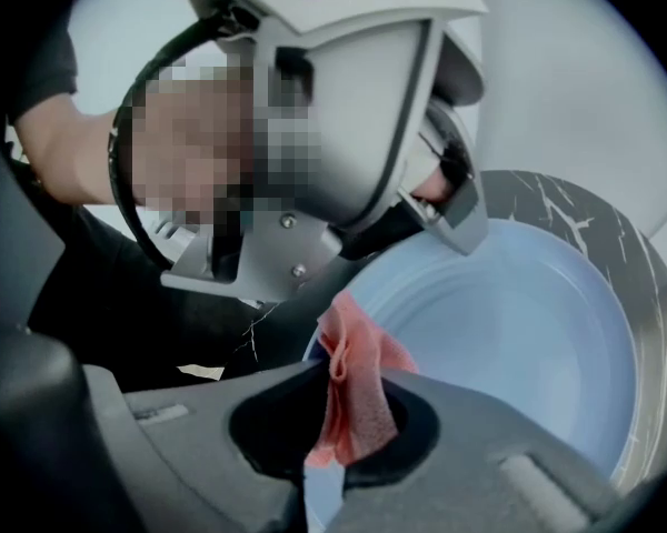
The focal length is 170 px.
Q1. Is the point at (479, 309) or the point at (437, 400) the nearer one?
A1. The point at (437, 400).

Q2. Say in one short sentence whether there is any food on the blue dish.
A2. No, there is no food visible on the blue dish.

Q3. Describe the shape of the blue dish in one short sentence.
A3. The blue dish is round.

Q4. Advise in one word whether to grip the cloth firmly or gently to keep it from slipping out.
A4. Firmly

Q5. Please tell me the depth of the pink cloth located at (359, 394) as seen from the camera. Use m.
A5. 0.054 m.

